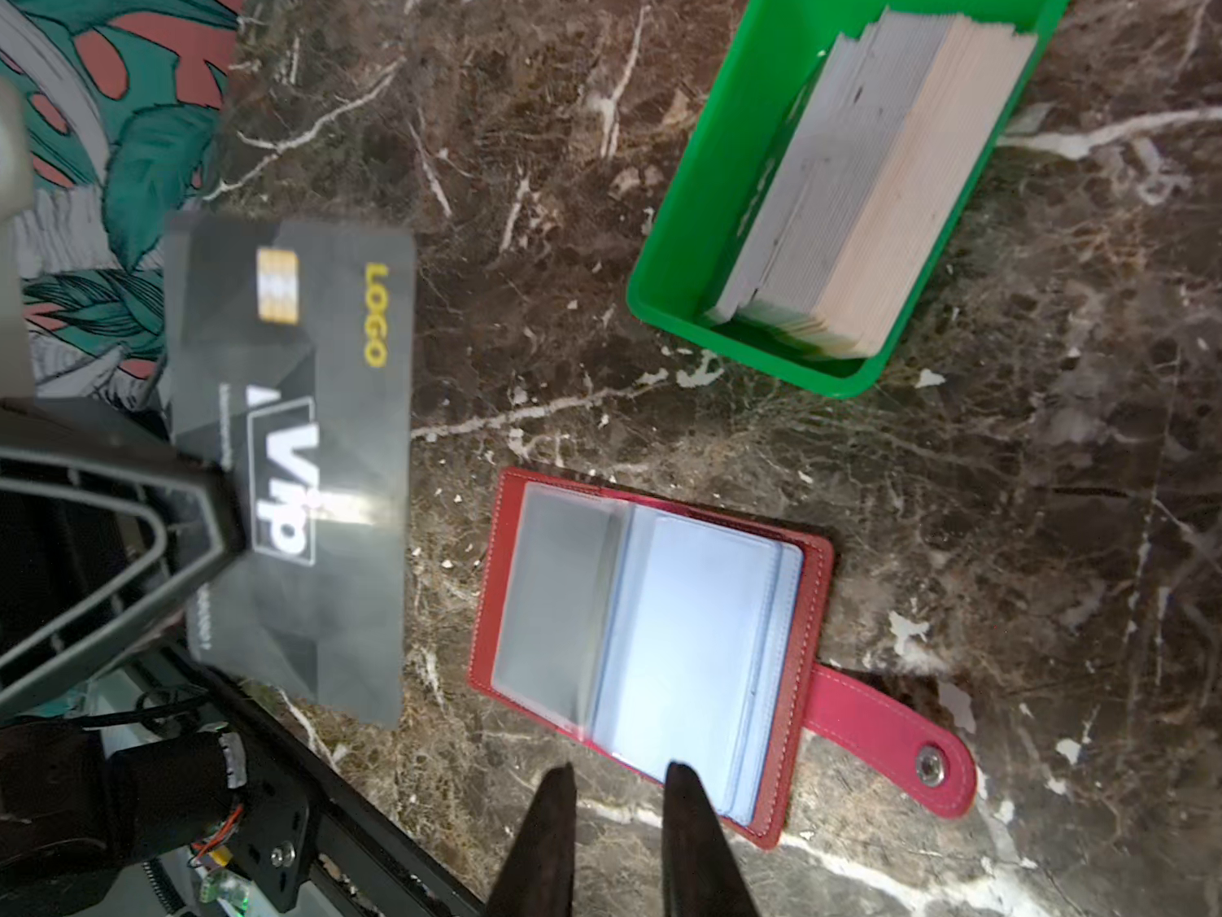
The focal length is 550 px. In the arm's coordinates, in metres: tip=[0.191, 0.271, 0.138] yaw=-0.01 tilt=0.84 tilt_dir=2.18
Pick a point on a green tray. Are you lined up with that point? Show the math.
Green tray: pixel (800, 10)
Spot straight below the gripper: (789, 690)
Offset right in the image: about 0.026 m
Offset up in the image: about 0.225 m
Image right, in the arm's axes = (cos(yaw), sin(yaw)) = (cos(-0.01), sin(-0.01)) = (1.000, -0.010)
Image up, in the arm's axes = (-sin(yaw), cos(yaw)) = (0.010, 1.000)
Move = offset right * image right + offset up * image up = 0.026 * (1.000, -0.010) + 0.225 * (0.010, 1.000) = (0.028, 0.225) m
Goal = tip + move = (0.191, 0.271) + (0.028, 0.225) = (0.219, 0.496) m
Length of the move = sqrt(0.028^2 + 0.225^2) = 0.227 m
Lined up (within 0.02 m)? 0.227 >= 0.02, so no
